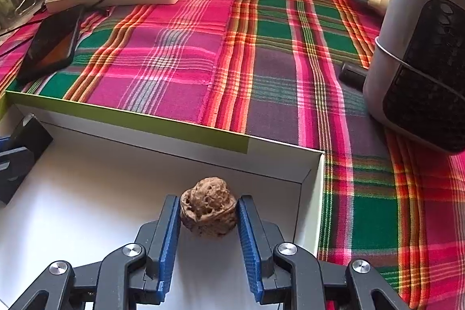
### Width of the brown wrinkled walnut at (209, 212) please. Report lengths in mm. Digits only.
25

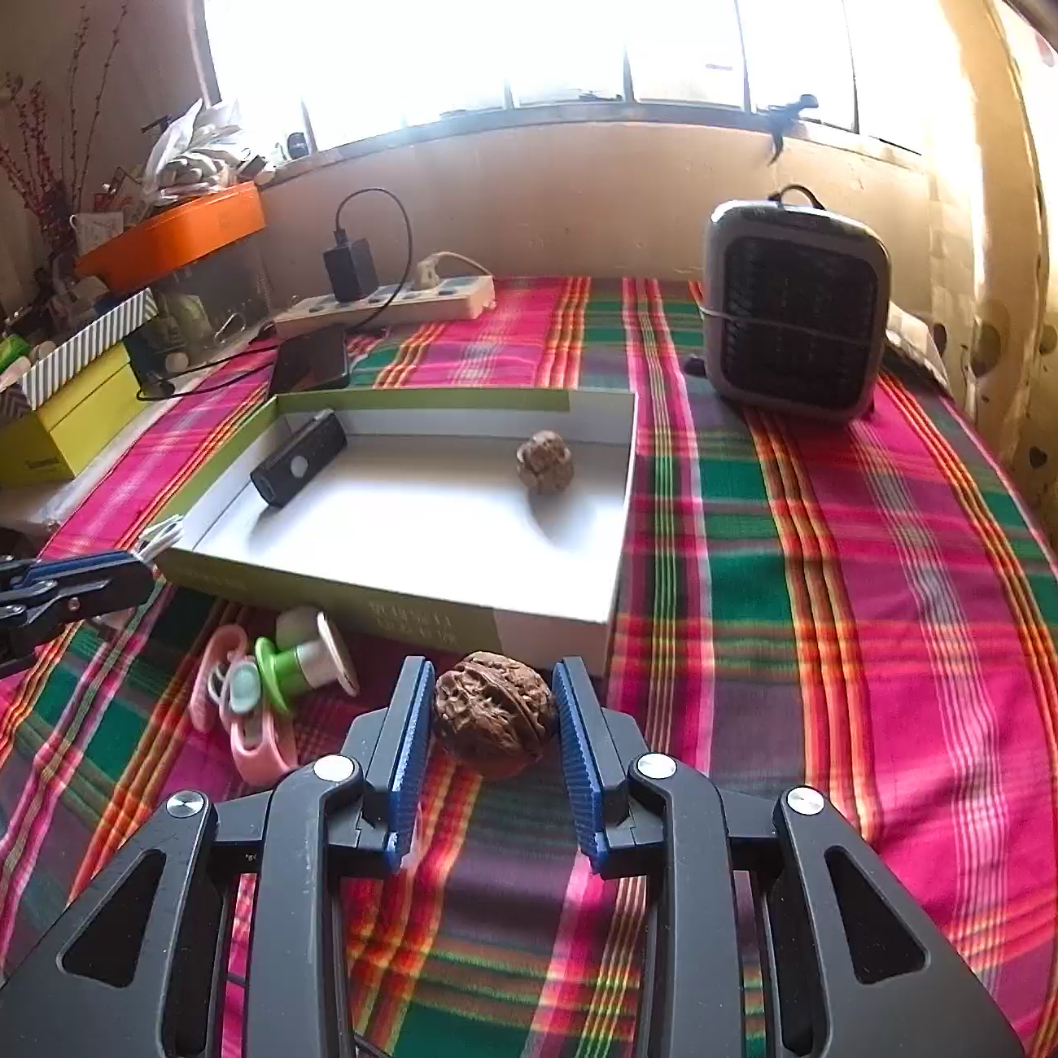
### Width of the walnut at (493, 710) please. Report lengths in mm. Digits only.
29

